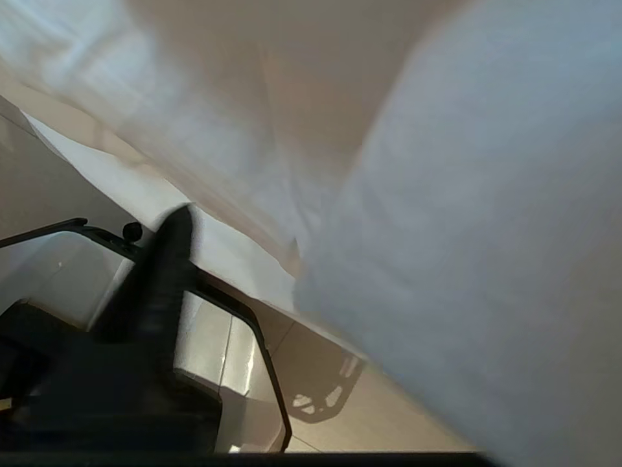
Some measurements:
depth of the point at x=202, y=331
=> 18.8in
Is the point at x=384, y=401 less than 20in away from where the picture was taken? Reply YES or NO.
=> NO
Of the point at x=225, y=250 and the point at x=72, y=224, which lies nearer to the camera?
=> the point at x=225, y=250
